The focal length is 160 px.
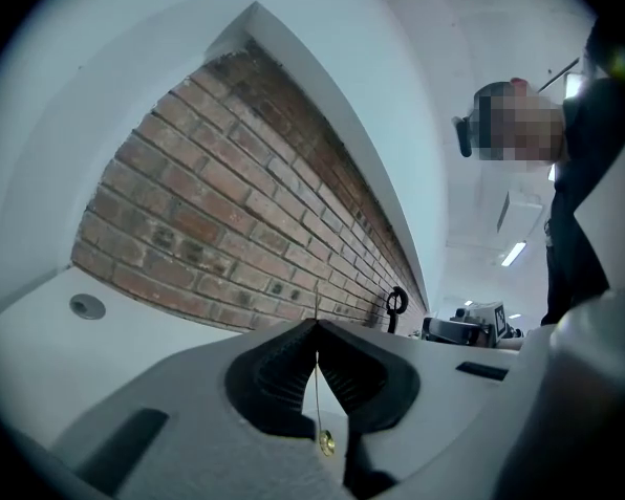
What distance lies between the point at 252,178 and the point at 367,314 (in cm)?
96.8

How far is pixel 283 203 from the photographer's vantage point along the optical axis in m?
0.428

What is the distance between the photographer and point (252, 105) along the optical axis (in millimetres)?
299

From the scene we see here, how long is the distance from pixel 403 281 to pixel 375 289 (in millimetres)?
608

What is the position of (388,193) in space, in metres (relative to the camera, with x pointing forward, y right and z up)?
(0.596, 0.317, 0.234)

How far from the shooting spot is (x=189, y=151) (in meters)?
0.247

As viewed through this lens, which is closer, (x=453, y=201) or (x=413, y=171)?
(x=413, y=171)

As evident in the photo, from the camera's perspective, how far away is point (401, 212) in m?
0.664

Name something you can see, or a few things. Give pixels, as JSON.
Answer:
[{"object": "spoon", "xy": [327, 443]}]

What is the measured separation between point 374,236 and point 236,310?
719 mm

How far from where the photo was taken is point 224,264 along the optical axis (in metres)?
0.353

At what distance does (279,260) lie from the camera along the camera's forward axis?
0.454m

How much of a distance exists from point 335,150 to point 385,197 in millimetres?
300

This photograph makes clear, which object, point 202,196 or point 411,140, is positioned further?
point 411,140

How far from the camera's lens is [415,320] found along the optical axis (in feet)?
8.394

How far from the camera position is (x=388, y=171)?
49.6cm

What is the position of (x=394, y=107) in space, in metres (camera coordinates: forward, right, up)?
(0.470, 0.344, 0.592)
